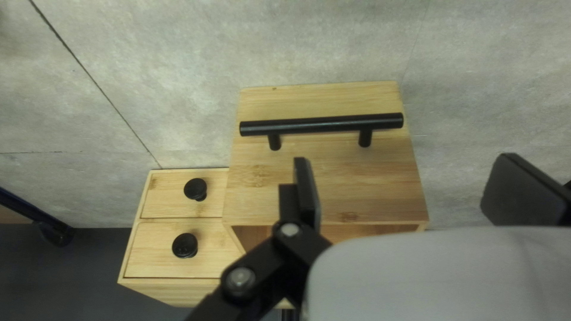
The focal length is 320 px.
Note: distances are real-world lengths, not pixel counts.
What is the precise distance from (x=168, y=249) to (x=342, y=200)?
260mm

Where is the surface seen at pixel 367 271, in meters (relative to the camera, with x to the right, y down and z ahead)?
(0.019, 0.025, 0.073)

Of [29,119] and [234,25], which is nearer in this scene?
[234,25]

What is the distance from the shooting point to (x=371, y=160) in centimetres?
28.2

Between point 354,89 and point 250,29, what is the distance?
0.115 m

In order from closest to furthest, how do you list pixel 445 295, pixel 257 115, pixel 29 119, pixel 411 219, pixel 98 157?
pixel 445 295 < pixel 411 219 < pixel 257 115 < pixel 29 119 < pixel 98 157

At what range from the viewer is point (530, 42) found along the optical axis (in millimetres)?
270

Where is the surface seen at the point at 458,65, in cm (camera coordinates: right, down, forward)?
(16.3, -9.0, 29.7)

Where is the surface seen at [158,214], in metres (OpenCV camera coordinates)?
(-0.172, 0.072, 0.441)

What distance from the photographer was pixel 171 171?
1.542 feet

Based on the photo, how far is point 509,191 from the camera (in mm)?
137

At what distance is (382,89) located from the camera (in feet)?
1.027

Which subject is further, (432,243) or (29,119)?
(29,119)

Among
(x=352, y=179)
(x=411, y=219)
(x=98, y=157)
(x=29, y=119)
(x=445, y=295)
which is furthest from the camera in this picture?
(x=98, y=157)

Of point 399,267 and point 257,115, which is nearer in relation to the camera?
point 399,267

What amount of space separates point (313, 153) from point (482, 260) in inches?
8.72

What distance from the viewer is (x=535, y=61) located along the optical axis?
28.7 centimetres

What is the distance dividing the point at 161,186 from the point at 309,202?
1.296 feet

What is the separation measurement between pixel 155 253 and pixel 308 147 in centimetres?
25.8

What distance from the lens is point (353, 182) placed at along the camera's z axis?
0.273 metres

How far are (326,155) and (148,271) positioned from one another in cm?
27.8

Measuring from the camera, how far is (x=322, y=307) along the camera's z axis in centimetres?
6.8

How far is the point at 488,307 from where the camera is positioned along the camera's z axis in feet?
0.209
